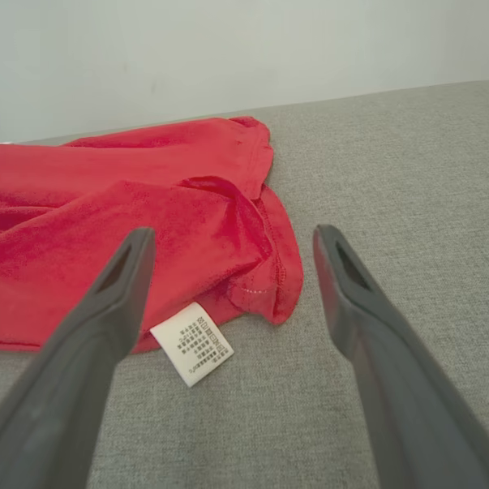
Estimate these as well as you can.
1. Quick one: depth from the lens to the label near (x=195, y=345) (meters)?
Approx. 0.186 meters
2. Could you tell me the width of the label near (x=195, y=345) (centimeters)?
Approx. 2.6 centimeters
